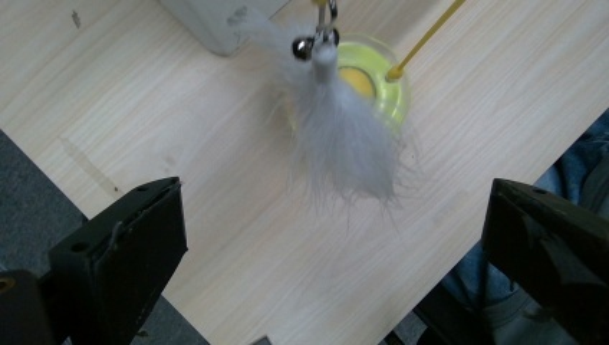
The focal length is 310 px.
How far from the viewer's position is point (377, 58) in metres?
0.216

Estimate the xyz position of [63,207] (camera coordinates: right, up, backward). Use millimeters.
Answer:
(-694, -101, -891)

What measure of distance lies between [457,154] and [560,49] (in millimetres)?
132

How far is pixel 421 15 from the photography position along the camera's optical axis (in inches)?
10.69

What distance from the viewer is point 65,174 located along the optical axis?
0.265 meters

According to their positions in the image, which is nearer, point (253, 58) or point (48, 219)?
point (253, 58)

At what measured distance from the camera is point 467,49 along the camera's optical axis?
271 millimetres

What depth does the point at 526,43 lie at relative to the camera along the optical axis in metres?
0.272

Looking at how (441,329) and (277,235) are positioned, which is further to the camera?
(441,329)

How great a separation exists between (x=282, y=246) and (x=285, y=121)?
0.107 meters

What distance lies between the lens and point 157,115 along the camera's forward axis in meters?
0.267

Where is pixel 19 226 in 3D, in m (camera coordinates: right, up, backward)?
(-0.819, -0.154, -0.889)

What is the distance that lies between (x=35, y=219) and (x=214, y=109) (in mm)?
954

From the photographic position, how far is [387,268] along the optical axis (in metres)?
0.265

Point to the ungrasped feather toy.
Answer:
[345,144]

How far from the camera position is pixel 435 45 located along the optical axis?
271 mm

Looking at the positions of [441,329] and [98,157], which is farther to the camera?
[441,329]

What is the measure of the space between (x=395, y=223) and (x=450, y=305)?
0.700ft
